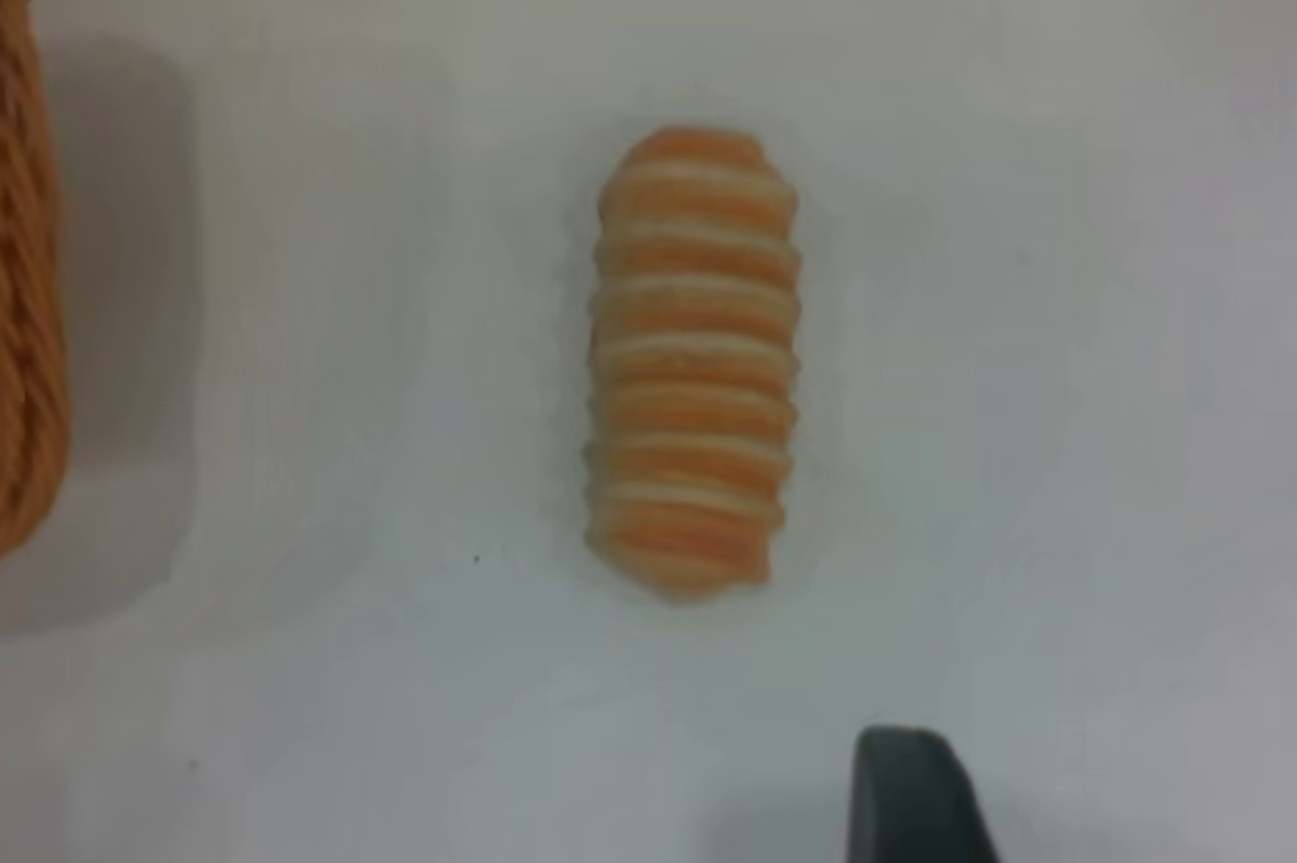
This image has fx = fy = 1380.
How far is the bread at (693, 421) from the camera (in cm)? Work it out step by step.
Physical size ≈ 14.4 cm
Edges: (689, 596), (700, 128)
Size in the image = √((700 − 689)² + (596 − 128)²) = 468 px
Depth = focal length × physical size / size in the image = 1380 × 14.4 / 468 = 42.5 cm
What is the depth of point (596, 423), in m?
0.413
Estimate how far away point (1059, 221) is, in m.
0.451
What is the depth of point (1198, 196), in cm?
45.3
